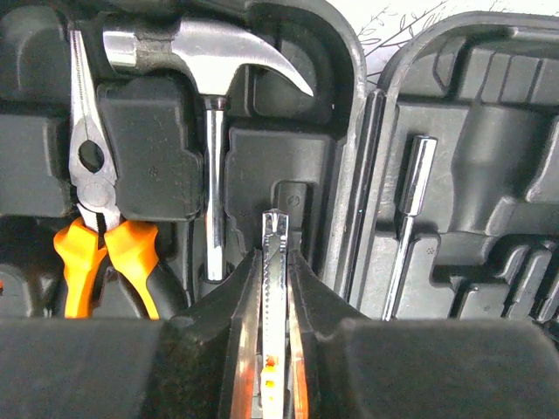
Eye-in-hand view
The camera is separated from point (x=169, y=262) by 159 mm.
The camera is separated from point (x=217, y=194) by 136 mm.
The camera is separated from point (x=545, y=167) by 143 mm.
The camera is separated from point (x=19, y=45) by 123 mm.
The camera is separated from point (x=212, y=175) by 133 mm.
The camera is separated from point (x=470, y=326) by 34 mm.
